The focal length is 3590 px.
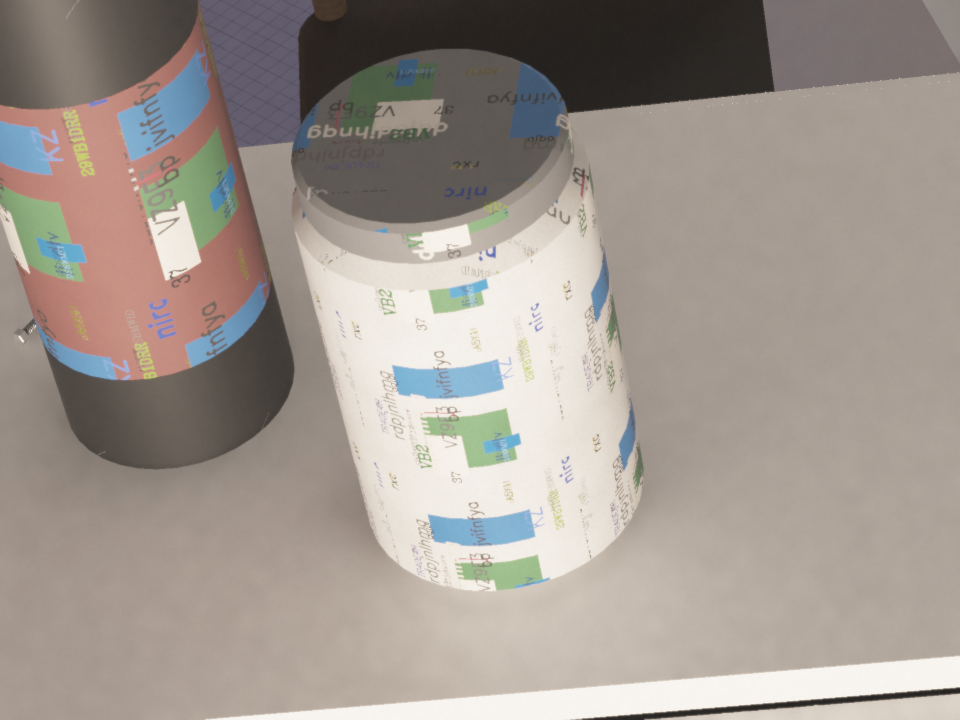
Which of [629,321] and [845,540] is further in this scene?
[629,321]

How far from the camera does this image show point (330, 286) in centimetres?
100.7

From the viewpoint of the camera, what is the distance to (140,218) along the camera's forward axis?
1.070m

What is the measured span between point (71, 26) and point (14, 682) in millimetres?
204

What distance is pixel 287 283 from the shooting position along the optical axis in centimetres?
119.6

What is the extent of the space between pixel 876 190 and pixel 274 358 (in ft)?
0.683

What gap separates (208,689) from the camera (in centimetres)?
107.0

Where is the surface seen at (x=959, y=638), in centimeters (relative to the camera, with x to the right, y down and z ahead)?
(13.9, 8.1, 103.8)

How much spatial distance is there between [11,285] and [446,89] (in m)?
0.254

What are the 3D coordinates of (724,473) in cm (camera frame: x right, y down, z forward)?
(7.5, 3.5, 110.1)

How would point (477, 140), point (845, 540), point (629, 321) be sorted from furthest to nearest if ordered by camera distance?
point (629, 321) → point (845, 540) → point (477, 140)

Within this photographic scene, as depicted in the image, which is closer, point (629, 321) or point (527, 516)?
point (527, 516)

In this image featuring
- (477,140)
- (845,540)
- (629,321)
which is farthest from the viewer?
(629,321)

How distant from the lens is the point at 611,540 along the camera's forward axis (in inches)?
42.46

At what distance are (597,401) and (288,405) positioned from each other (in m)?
0.145

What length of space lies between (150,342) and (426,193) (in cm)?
15.0

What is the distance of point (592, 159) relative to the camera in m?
1.217

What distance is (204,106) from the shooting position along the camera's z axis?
1.069 m

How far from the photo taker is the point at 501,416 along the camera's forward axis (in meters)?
1.023

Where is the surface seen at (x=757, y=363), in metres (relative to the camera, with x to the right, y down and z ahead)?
(0.088, 0.001, 1.133)

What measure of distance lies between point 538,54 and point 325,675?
1.938 m

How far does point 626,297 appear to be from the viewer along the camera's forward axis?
1165mm
